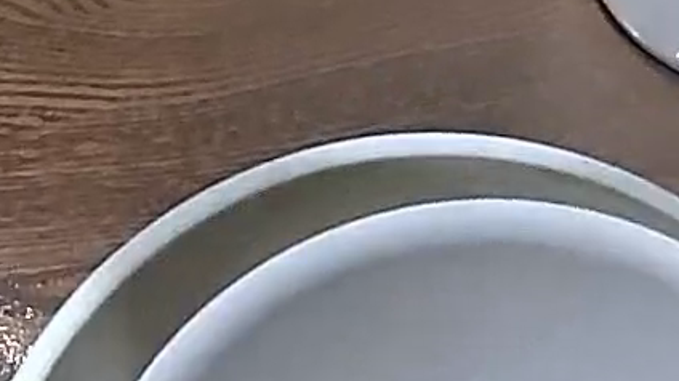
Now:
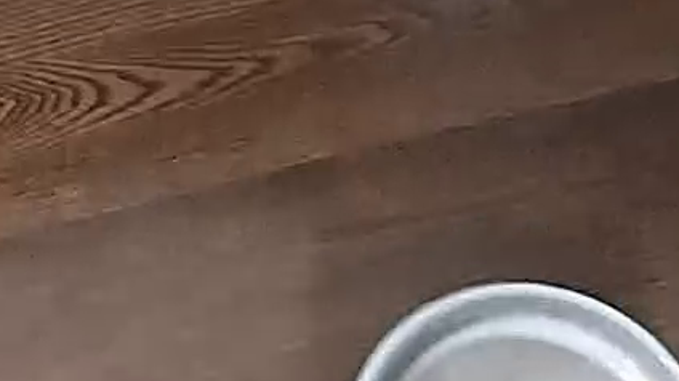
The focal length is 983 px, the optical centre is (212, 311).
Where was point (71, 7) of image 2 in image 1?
out of view
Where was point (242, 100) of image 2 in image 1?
out of view
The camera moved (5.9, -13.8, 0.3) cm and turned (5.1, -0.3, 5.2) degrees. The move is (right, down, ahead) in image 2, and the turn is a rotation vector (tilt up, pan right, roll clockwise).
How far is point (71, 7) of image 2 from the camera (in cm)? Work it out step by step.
In image 1: out of view, so can't triangulate
Estimated depth ≈ 36.9 cm
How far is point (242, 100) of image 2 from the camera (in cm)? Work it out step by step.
In image 1: out of view, so can't triangulate
Estimated depth ≈ 33.8 cm
